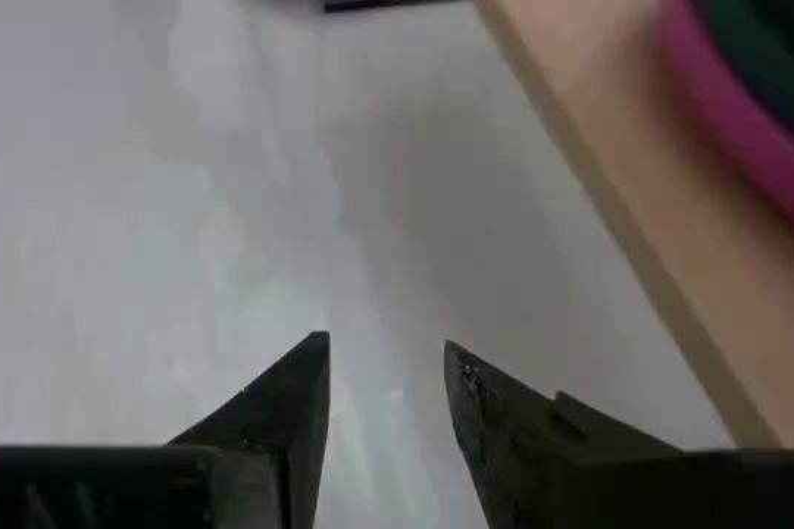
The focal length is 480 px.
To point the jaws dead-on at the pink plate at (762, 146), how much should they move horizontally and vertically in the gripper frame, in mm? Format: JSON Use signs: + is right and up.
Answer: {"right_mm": 102, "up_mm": 42}
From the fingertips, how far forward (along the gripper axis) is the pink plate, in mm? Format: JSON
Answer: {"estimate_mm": 32}
